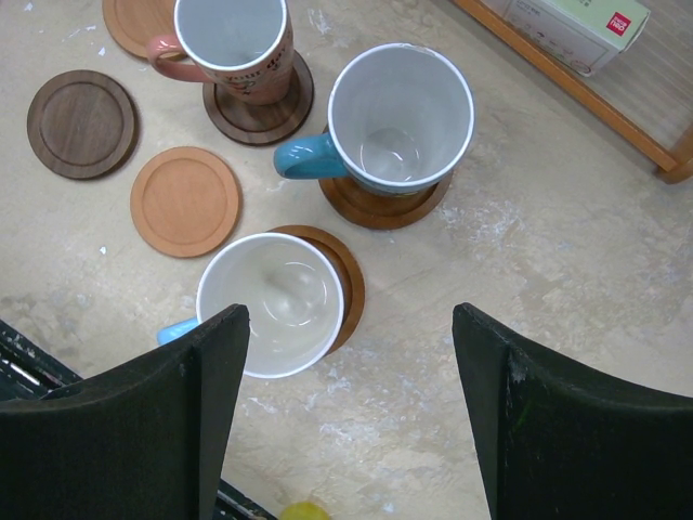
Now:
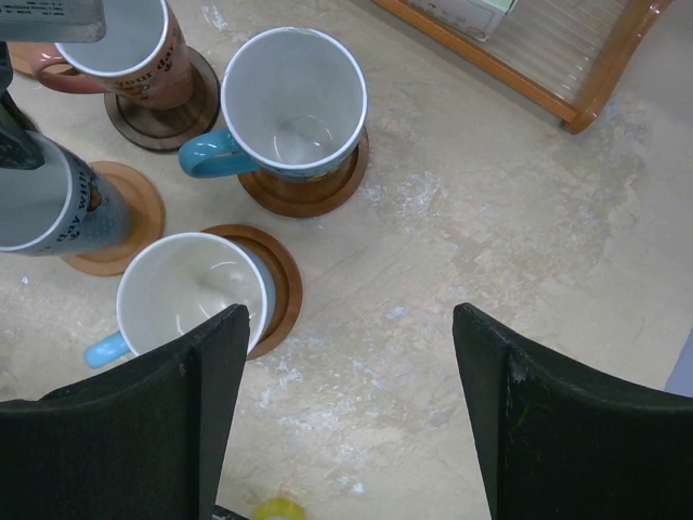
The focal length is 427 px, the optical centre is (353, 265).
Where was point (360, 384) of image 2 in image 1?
[406, 403]
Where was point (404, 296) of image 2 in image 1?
hidden
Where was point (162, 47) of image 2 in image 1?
[276, 47]
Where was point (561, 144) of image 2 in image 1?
[652, 192]
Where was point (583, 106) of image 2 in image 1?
[684, 157]
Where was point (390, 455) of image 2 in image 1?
[425, 480]
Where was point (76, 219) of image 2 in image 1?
moved
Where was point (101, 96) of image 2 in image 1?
[200, 85]
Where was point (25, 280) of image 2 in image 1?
[103, 250]
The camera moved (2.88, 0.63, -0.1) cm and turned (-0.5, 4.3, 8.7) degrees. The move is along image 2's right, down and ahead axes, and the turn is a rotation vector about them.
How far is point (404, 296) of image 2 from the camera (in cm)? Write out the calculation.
Match in image 1: hidden, so can't triangulate
Depth by eye ≈ 35.7 cm
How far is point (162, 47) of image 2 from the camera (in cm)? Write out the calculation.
Match in image 1: (276, 47)
Lens distortion: small
With the camera's turn undone = (276, 47) rotated by (0.5, -4.3, -8.7) degrees = (209, 55)
Parallax in x = 209 − 162 = 47 px
Pixels from centre = 209 − 353 = -144 px
Depth = (focal length × move right − pixels from centre × move ahead) / parallax = (427 × 2.88 − (-144) × (-0.1)) / 47 = (1229.76 − 14.4) / 47 = 1215.36 / 47 = 25.9 cm
